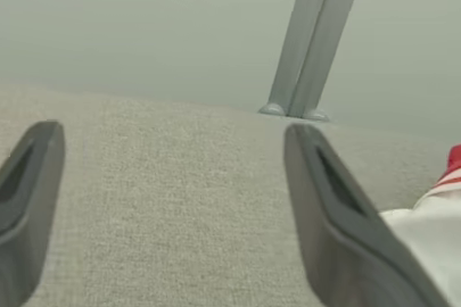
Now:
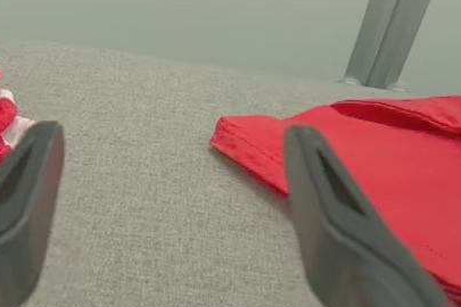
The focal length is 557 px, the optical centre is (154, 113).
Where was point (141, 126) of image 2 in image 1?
hidden
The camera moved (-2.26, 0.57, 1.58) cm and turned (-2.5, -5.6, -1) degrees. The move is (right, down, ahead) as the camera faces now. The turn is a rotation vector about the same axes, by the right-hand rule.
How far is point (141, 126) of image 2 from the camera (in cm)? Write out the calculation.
Match in image 1: hidden, so can't triangulate
Depth by eye ≈ 34.8 cm
